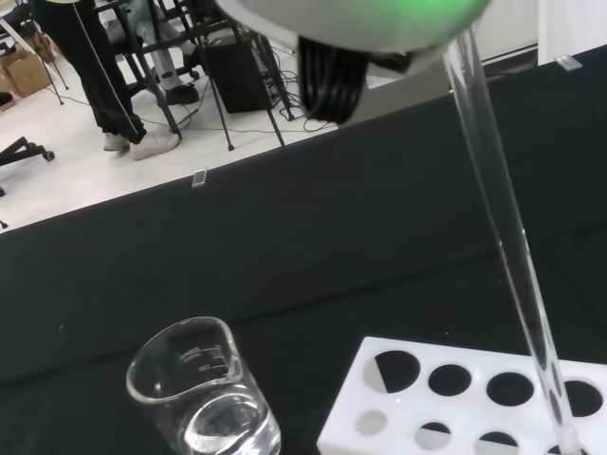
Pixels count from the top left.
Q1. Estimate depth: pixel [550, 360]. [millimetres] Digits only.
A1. 216

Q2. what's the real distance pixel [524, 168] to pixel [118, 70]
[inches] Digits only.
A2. 102.8

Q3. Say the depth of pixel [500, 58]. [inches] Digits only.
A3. 94.0

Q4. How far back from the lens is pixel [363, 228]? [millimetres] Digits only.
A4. 572

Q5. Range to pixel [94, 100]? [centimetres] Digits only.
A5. 286.0

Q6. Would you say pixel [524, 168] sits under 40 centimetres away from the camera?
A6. no

